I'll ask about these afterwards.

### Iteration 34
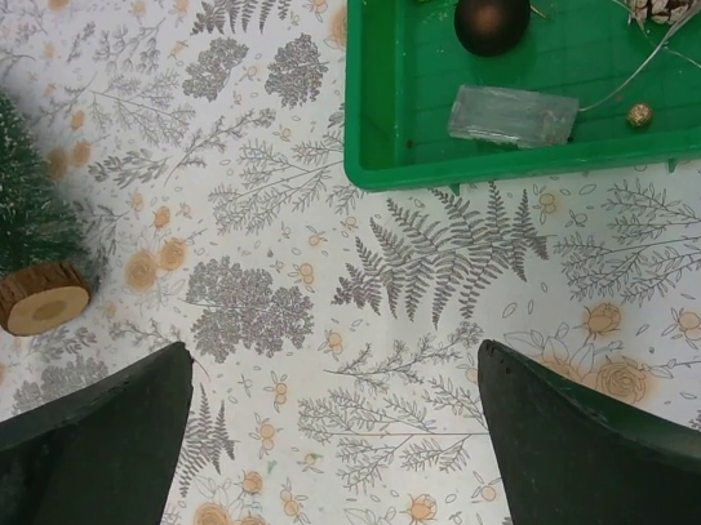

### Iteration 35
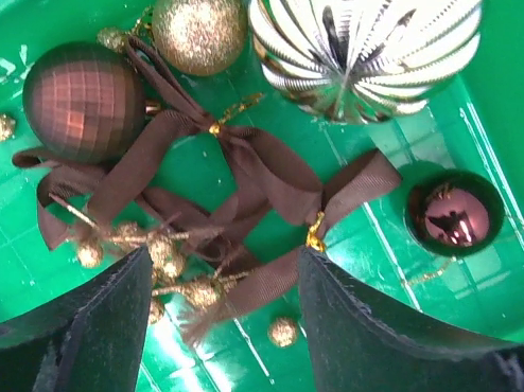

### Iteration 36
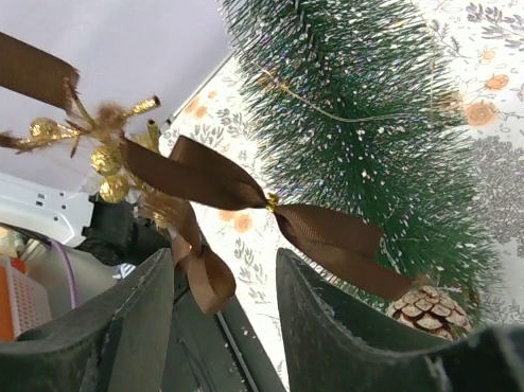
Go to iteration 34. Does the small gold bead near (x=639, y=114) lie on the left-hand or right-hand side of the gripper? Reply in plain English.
Right, judging by the image.
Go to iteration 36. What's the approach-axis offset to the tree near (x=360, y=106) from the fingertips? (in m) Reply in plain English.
0.072 m forward.
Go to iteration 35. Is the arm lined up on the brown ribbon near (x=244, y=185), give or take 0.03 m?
Yes.
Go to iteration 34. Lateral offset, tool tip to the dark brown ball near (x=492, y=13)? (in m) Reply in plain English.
Around 0.099 m right.
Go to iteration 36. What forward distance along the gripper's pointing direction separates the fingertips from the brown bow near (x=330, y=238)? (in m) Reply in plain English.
That'd be 0.027 m.
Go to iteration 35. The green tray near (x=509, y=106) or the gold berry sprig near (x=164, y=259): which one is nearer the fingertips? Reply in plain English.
The gold berry sprig, it's closer.
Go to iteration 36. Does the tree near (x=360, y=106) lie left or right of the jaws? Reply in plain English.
Right!
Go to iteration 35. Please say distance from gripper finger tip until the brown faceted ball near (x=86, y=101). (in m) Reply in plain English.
I estimate 0.076 m.
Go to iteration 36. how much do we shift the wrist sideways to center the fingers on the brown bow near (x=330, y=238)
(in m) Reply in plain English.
Roughly 0.048 m right for the brown bow near (x=330, y=238).
